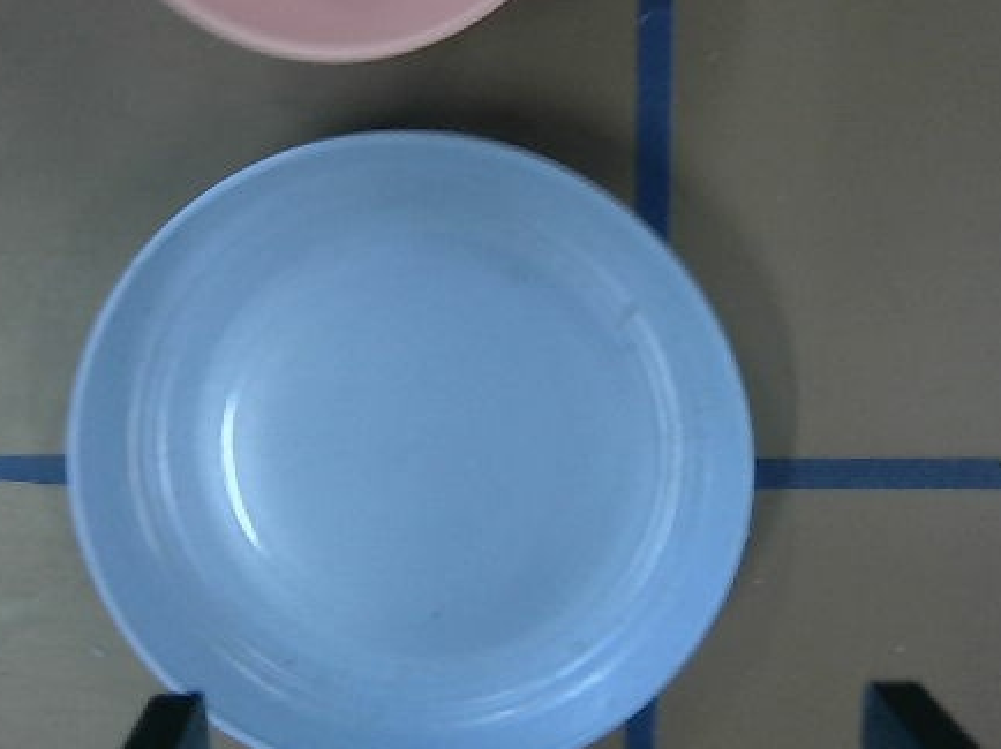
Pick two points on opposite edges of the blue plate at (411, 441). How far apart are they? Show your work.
True size ≈ 20.0 cm
Edges: (70, 458), (750, 458)
Size in the image = 750 − 70 = 680 px
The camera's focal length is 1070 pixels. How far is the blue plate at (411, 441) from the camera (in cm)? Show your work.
Depth = focal length × true size ÷ size in the image = 1070 × 20.0 ÷ 680 = 31.5 cm
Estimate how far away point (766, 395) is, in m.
0.326
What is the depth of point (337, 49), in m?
0.264
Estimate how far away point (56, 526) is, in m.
0.353
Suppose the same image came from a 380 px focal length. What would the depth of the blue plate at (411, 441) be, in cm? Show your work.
Depth = focal length × true size ÷ size in the image = 380 × 20.0 ÷ 680 = 11.2 cm
